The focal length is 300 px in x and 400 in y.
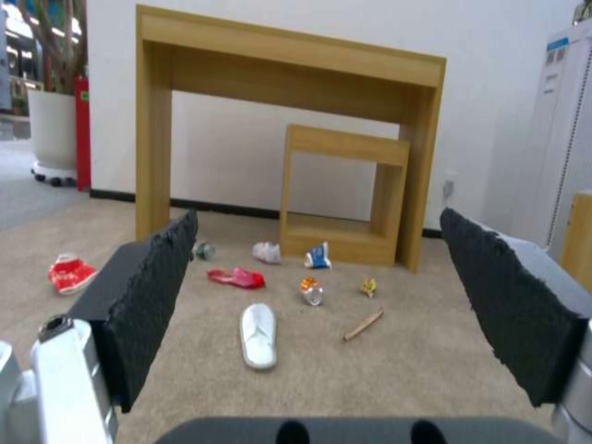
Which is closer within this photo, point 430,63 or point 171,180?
point 430,63

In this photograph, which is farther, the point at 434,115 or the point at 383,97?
the point at 383,97

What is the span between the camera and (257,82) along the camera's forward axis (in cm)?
161.6

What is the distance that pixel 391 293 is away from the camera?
1225 mm

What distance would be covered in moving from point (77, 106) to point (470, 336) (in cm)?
242.8

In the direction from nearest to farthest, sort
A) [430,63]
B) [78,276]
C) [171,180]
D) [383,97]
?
1. [78,276]
2. [430,63]
3. [383,97]
4. [171,180]

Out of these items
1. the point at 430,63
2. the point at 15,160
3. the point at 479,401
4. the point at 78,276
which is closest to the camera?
the point at 479,401

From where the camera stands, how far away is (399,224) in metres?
1.597

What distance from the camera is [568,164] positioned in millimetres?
1506

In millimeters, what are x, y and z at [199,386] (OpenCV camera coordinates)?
(-221, 281, 674)

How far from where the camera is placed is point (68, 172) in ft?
6.726

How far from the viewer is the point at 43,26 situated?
2001 millimetres

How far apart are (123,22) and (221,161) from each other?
84.1cm

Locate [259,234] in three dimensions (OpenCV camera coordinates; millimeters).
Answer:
(-209, 49, 1687)

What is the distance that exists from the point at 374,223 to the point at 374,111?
19.09 inches

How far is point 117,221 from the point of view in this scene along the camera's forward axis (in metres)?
1.568

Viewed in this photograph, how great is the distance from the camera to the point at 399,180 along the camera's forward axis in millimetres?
1438

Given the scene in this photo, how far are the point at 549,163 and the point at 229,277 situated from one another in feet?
5.724

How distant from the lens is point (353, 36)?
191.1 cm

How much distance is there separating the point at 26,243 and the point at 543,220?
2.495 metres

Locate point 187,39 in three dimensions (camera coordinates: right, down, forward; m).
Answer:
(-0.459, -0.581, 1.240)

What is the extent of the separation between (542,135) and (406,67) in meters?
0.955

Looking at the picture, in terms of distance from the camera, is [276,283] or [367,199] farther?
[367,199]
